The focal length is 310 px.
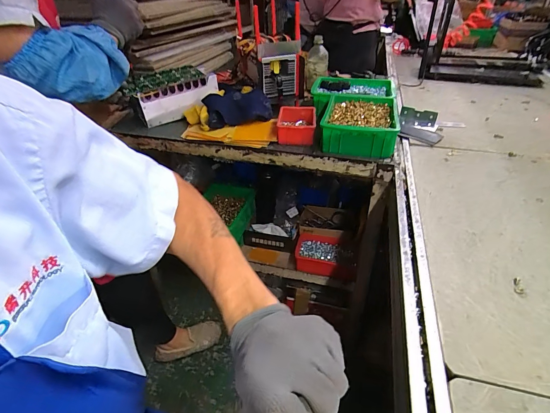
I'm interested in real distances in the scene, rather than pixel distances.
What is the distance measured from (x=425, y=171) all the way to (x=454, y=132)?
0.869 feet

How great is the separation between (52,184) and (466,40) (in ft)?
8.00

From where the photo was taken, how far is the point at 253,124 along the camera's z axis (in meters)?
0.88

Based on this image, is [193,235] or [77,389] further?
[193,235]

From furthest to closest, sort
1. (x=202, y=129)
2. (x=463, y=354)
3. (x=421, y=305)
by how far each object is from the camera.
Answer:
(x=202, y=129)
(x=421, y=305)
(x=463, y=354)

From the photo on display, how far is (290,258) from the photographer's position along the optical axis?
3.378 feet

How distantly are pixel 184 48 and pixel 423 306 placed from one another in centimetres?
135.4

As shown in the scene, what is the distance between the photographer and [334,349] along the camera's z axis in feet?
0.82

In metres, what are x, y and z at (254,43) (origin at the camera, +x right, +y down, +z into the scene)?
(-0.055, -0.441, 0.842)

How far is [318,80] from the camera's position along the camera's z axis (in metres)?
1.08

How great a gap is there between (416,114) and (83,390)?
966 millimetres

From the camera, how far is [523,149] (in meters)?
0.79

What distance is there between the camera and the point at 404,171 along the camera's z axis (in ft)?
2.33

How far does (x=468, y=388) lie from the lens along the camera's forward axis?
33.7 cm

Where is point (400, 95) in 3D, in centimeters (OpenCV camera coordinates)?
(50.1, -44.2, 124.1)

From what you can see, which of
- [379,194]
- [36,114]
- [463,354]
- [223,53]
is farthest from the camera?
[223,53]

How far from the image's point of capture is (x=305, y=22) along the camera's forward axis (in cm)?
193.0

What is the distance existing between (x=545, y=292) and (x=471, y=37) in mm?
2112

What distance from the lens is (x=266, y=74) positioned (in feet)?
3.00

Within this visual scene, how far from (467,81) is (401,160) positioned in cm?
90.2

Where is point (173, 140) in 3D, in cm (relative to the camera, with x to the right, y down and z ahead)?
(-26.7, -17.3, 81.8)

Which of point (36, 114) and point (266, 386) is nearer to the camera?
point (266, 386)

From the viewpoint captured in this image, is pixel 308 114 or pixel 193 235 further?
pixel 308 114
